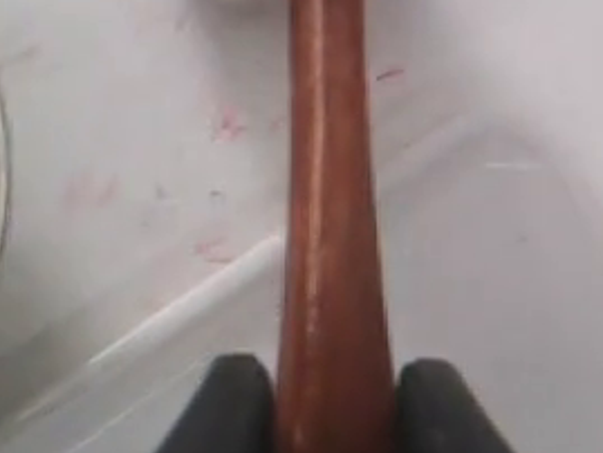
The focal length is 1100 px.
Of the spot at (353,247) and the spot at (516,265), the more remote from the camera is the spot at (516,265).
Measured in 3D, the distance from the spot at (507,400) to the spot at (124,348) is 120mm.
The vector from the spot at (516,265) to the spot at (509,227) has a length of 12mm.
